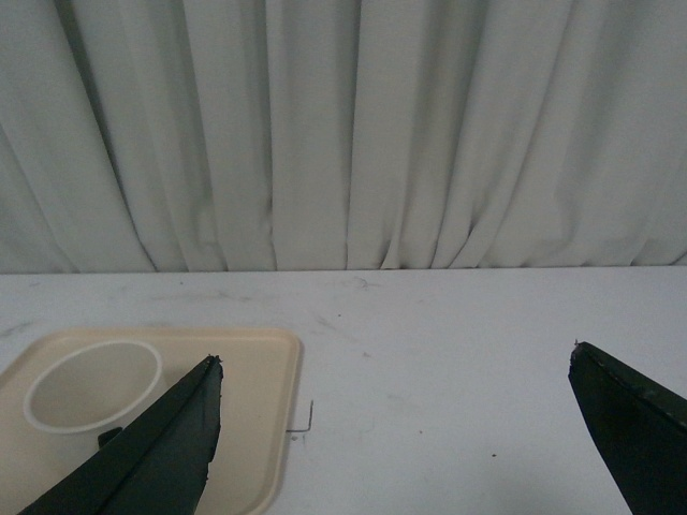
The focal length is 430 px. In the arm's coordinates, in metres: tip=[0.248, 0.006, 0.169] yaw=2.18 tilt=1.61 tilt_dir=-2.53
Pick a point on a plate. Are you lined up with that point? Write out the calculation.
Plate: at (259, 397)
Spot straight below the gripper: below the picture
Error right in the picture: about -0.099 m
Error up in the picture: about 0.239 m
Picture right, in the arm's axes = (cos(yaw), sin(yaw)) = (cos(2.18), sin(2.18)) = (-0.572, 0.820)
Picture up, in the arm's axes = (-sin(yaw), cos(yaw)) = (-0.820, -0.572)
Move = error right * picture right + error up * picture up = -0.099 * (-0.572, 0.820) + 0.239 * (-0.820, -0.572) = (-0.139, -0.218) m
Goal = tip + move = (0.248, 0.006) + (-0.139, -0.218) = (0.109, -0.212) m
Distance to move = sqrt((-0.139)^2 + (-0.218)^2) = 0.259 m
Lined up (within 0.02 m)? 0.259 >= 0.02, so no
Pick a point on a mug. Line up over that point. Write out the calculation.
Mug: at (91, 383)
Spot straight below the gripper: below the picture
Error right in the picture: about -0.235 m
Error up in the picture: about 0.202 m
Picture right, in the arm's axes = (cos(yaw), sin(yaw)) = (cos(2.18), sin(2.18)) = (-0.572, 0.820)
Picture up, in the arm's axes = (-sin(yaw), cos(yaw)) = (-0.820, -0.572)
Move = error right * picture right + error up * picture up = -0.235 * (-0.572, 0.820) + 0.202 * (-0.820, -0.572) = (-0.031, -0.308) m
Goal = tip + move = (0.248, 0.006) + (-0.031, -0.308) = (0.217, -0.302) m
Distance to move = sqrt((-0.031)^2 + (-0.308)^2) = 0.310 m
Lined up to begin with (within 0.02 m)? 0.310 >= 0.02, so no
